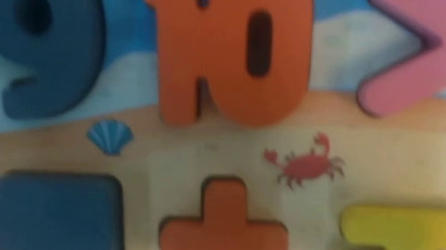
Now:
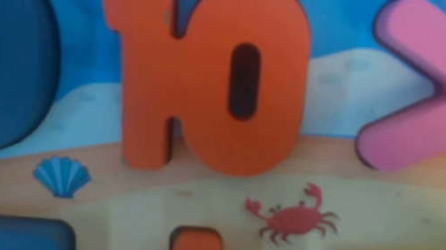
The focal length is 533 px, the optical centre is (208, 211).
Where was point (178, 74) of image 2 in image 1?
[204, 41]
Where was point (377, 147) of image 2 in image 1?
[375, 96]
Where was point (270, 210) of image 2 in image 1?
[285, 159]
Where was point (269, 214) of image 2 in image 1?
[285, 162]
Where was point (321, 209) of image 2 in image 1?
[330, 156]
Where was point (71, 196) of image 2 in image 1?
[118, 153]
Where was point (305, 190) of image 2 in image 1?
[315, 139]
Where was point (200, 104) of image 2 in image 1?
[223, 66]
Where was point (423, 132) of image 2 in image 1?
[413, 80]
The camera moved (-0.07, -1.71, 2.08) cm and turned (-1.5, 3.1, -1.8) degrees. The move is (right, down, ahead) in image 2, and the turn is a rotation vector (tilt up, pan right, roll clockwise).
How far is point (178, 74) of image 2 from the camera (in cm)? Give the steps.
Same point in image 1: (204, 41)
Lens distortion: small
Corrected for the turn = (204, 41) rotated by (1.5, -3.1, 1.8) degrees = (181, 25)
Shift in y = 25 - 74 = -49 px
Pixels from centre = 25 - 211 = -186 px
Depth = (focal length * move down - pixels from centre * move ahead) / shift = (533 * (-1.71) - (-186) * 2.08) / (-49) = (-911.43 - (-386.88)) / (-49) = -524.55 / (-49) = 10.7 cm
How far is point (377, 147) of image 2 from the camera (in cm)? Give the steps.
Same point in image 1: (375, 96)
Lens distortion: small
Corrected for the turn = (375, 96) rotated by (1.5, -3.1, 1.8) degrees = (348, 88)
Shift in y = 88 - 147 = -59 px
Pixels from centre = 88 - 211 = -123 px
Depth = (focal length * move down - pixels from centre * move ahead) / shift = (533 * (-1.71) - (-123) * 2.08) / (-59) = (-911.43 - (-255.84)) / (-59) = -655.59 / (-59) = 11.1 cm
